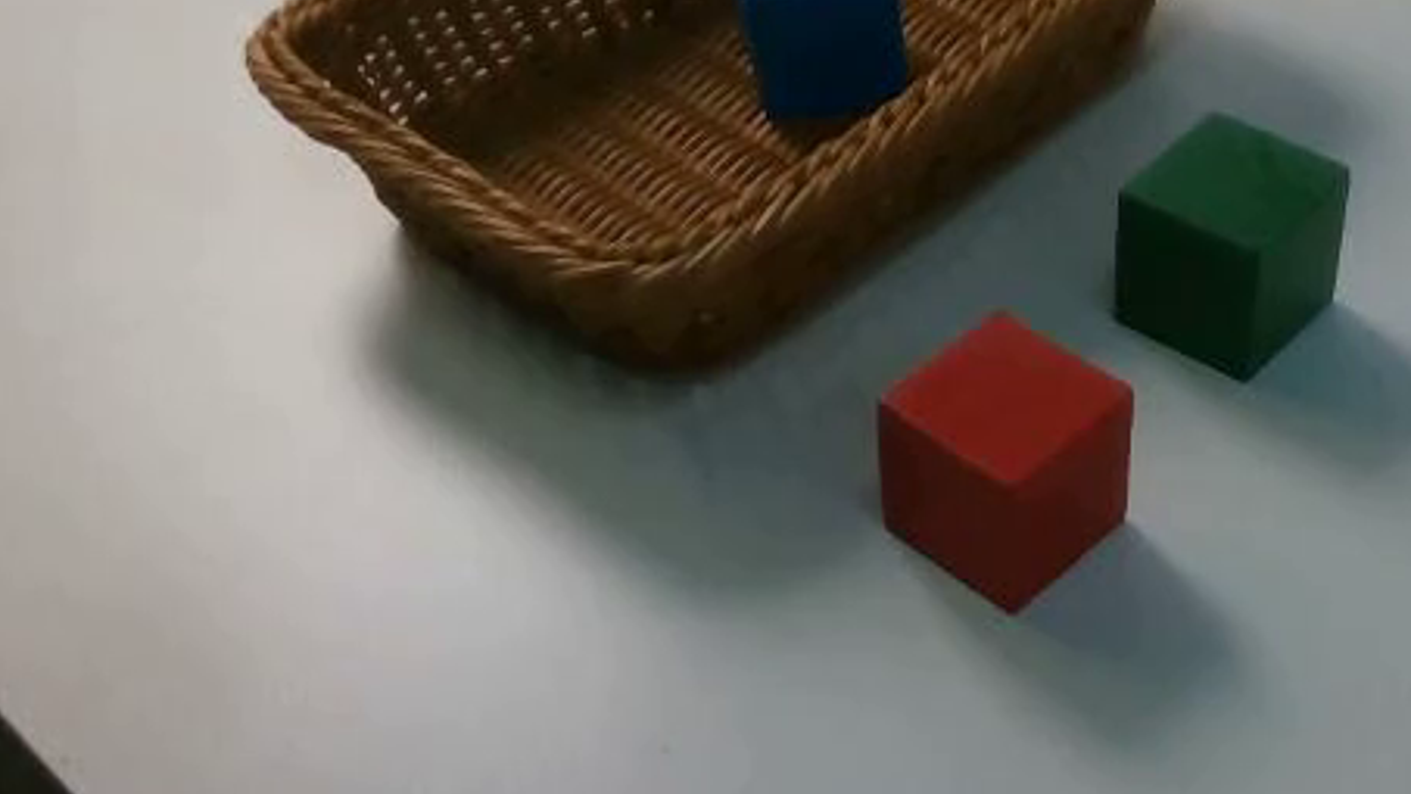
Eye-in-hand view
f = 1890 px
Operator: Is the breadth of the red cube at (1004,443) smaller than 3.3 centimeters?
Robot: no
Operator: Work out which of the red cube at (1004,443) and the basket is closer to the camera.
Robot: Should be the red cube.
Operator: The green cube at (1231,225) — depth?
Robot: Somewhere near 55 centimeters.
